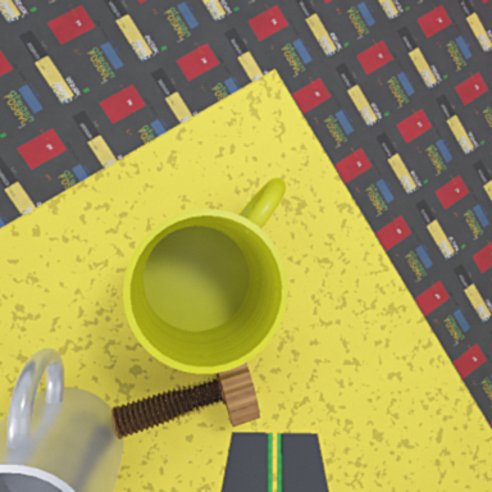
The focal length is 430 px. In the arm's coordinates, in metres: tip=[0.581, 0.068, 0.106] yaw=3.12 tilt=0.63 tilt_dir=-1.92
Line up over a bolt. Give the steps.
Bolt: at (191, 401)
Where the gripper would land if it went straight down: (209, 319)
Error right in the image ≈ -0.013 m
Error up in the image ≈ -0.045 m
Image right, in the arm's axes = (cos(yaw), sin(yaw)) = (cos(3.12), sin(3.12)) = (-1.000, 0.022)
Image up, in the arm's axes = (-sin(yaw), cos(yaw)) = (-0.022, -1.000)
Move = error right × image right + error up × image up = -0.013 × (-1.000, 0.022) + (-0.045) × (-0.022, -1.000) = (0.014, 0.045) m
Goal = tip + move = (0.581, 0.068) + (0.014, 0.045) = (0.595, 0.113) m
Length of the move = √(0.014² + 0.045²) = 0.047 m
Lined up before moving (within 0.02 m)? 0.047 ≥ 0.02, so no
